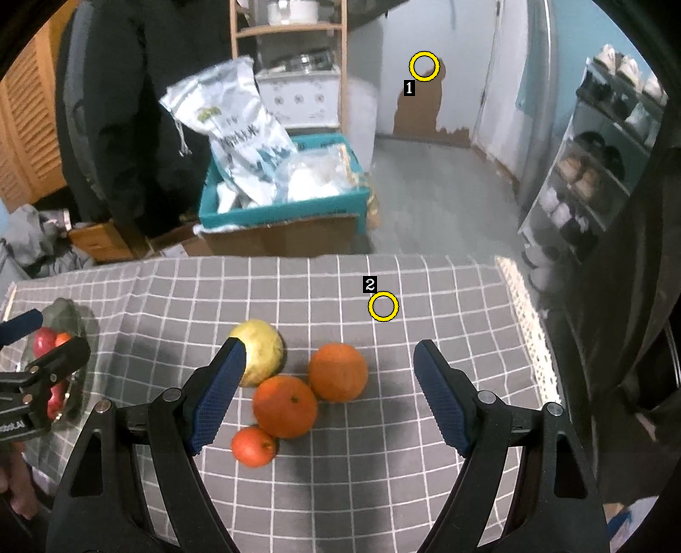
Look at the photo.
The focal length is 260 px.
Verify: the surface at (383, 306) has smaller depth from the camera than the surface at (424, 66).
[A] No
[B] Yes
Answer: [B] Yes
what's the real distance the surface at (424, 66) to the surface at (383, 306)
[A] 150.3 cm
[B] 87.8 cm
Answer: [A] 150.3 cm
